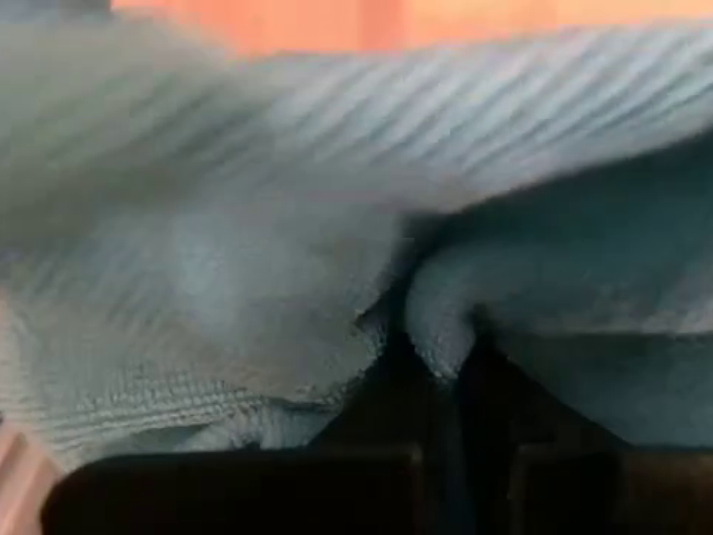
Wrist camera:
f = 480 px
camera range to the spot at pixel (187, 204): 3.2 inches
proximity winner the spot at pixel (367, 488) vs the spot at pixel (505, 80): the spot at pixel (367, 488)
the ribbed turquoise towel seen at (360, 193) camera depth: 2.9 inches
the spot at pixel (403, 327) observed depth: 3.5 inches
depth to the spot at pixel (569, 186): 2.9 inches
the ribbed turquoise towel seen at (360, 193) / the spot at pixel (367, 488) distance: 1.9 inches
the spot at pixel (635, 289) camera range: 3.2 inches
